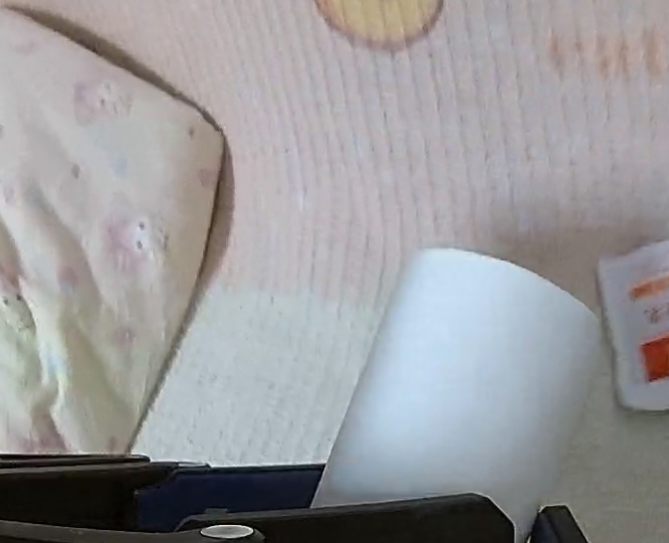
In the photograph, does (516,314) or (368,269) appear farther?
(368,269)

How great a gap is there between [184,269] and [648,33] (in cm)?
27.1

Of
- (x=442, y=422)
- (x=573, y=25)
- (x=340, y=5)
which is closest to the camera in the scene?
(x=442, y=422)

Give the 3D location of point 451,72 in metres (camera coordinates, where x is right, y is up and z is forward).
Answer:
(0.052, 0.093, 0.271)

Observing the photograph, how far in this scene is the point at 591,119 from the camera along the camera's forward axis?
25.0 centimetres

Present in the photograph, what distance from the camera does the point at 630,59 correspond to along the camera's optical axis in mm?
233

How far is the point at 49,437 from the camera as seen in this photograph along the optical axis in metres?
0.287

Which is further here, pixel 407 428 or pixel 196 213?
pixel 196 213

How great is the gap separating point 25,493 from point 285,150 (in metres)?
0.265

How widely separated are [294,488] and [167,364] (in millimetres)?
247

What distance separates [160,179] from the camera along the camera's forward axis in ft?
1.146

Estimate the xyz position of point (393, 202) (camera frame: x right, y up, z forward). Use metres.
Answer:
(0.029, 0.035, 0.306)

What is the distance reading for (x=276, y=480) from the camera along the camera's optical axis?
0.107 m

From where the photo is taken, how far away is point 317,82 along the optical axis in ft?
1.006

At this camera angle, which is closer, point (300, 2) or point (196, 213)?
point (300, 2)

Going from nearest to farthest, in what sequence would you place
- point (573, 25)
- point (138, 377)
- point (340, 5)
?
point (573, 25) < point (340, 5) < point (138, 377)

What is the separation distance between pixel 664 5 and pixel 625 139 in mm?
65

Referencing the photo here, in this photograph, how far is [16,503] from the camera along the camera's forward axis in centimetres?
9.5

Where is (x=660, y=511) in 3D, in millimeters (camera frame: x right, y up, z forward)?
(115, -82, 182)

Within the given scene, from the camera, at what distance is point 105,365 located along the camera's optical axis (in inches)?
12.37

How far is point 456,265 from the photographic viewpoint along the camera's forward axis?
10.1 cm

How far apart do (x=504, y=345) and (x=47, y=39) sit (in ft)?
1.245

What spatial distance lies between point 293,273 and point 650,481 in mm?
211
